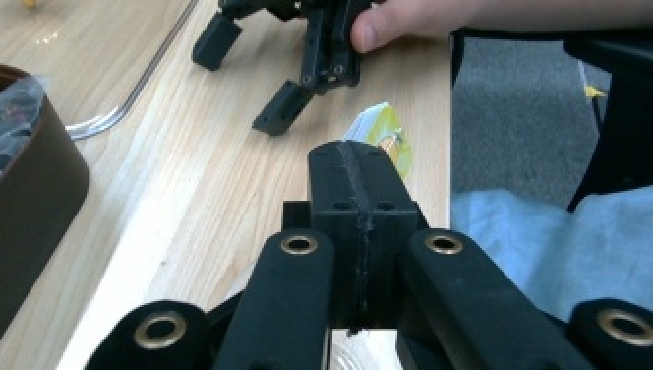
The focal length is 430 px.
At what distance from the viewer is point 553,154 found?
1.158 metres

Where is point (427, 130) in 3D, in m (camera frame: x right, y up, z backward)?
(0.074, 0.039, -0.314)

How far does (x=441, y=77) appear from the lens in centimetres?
35.0

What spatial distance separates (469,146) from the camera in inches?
45.35

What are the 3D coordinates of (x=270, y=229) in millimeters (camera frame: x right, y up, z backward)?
(-34, -27, -256)

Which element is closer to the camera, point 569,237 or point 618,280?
point 618,280

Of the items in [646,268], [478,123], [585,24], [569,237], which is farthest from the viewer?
[478,123]

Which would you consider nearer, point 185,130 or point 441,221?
point 441,221

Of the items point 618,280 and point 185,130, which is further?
point 185,130

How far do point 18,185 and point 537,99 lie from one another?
135.0cm

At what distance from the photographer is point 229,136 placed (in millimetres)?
295

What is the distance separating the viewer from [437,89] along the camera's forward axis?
34.2 centimetres

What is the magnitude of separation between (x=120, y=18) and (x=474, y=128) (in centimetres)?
101.6

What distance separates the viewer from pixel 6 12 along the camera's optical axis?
35.1 centimetres

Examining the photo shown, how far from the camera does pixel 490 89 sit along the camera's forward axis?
129.0 cm

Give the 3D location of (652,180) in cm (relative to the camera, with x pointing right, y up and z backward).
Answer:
(29.1, 0.4, -38.7)

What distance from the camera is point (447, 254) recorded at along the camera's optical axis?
0.248 feet

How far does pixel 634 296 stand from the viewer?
240 millimetres

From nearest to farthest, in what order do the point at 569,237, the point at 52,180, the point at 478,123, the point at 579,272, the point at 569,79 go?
1. the point at 52,180
2. the point at 579,272
3. the point at 569,237
4. the point at 478,123
5. the point at 569,79

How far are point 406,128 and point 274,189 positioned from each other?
0.109 m

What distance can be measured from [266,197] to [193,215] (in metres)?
0.045

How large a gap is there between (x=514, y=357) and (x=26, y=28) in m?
0.421

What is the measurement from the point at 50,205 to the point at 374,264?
0.679ft
